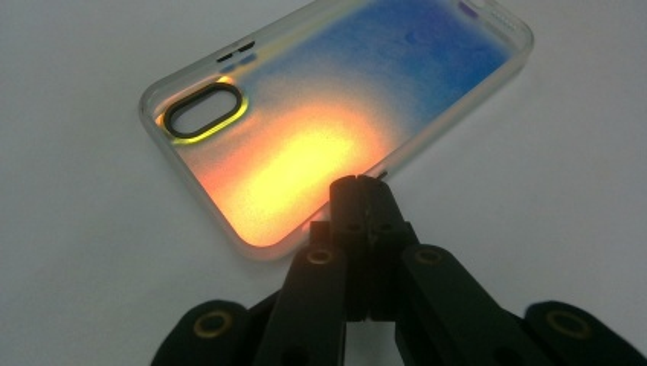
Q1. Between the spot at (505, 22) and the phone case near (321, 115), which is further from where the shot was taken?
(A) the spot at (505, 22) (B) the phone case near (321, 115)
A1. A

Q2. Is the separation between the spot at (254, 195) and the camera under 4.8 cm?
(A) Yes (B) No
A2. B

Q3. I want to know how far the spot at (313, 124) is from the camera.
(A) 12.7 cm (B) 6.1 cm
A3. A

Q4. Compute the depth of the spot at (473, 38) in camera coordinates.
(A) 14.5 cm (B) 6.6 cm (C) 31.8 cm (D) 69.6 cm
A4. A

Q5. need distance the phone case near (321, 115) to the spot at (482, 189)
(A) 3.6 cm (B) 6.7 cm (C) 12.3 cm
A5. B

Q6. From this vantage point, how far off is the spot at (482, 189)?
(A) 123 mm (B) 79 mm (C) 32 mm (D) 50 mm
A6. A

